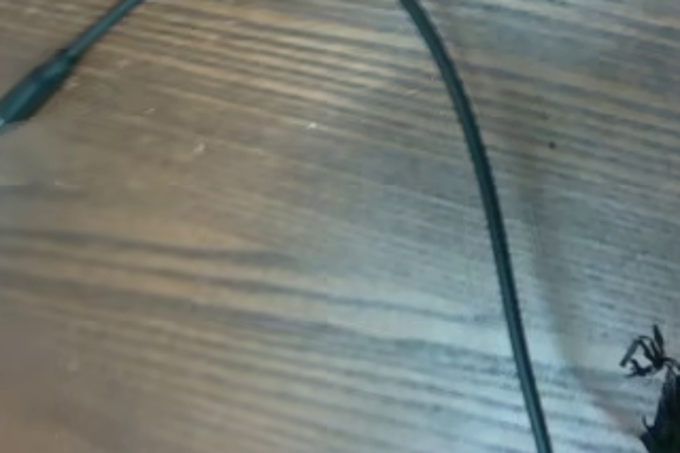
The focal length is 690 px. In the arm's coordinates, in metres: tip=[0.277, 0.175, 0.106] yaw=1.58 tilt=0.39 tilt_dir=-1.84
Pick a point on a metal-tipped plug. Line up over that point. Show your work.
Metal-tipped plug: pixel (32, 92)
Where the gripper would land: (469, 161)
Offset right in the picture ≈ -0.156 m
Offset up in the picture ≈ 0.005 m
Picture right, in the arm's axes = (cos(yaw), sin(yaw)) = (cos(1.58), sin(1.58)) = (-0.009, 1.000)
Picture up, in the arm's axes = (-sin(yaw), cos(yaw)) = (-1.000, -0.009)
Move = offset right · picture right + offset up · picture up = -0.156 · (-0.009, 1.000) + 0.005 · (-1.000, -0.009) = (-0.004, -0.156) m
Goal = tip + move = (0.277, 0.175) + (-0.004, -0.156) = (0.273, 0.019) m
Distance to move = √((-0.004)² + (-0.156)²) = 0.156 m
Already lined up (within 0.02 m)? 0.156 ≥ 0.02, so no
